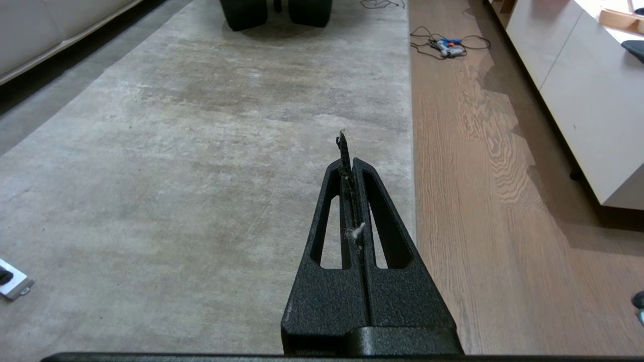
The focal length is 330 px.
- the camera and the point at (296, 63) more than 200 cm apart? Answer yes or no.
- no
